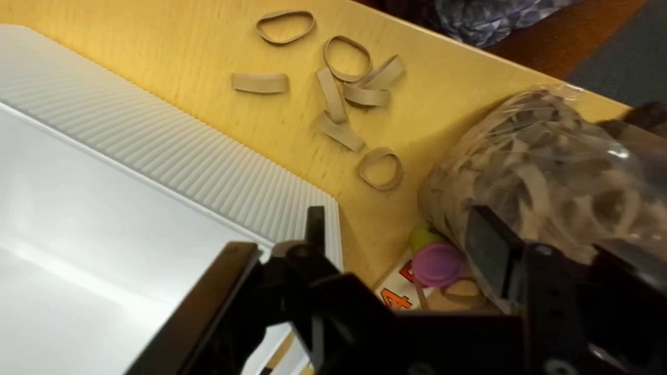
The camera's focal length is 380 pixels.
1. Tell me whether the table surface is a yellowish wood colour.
Yes, it is.
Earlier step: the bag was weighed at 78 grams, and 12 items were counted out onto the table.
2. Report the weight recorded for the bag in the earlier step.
78 grams
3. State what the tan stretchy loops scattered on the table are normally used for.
Holding things together
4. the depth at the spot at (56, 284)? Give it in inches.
about 18.4 in
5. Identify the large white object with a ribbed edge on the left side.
A white plastic bin or tray
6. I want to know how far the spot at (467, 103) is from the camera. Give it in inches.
about 14.7 in
